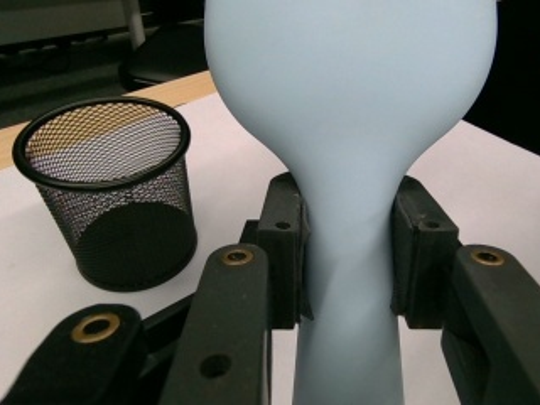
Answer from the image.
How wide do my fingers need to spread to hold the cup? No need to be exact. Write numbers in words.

eight centimetres

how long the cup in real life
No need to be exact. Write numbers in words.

thirteen centimetres

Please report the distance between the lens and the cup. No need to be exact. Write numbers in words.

eighteen centimetres

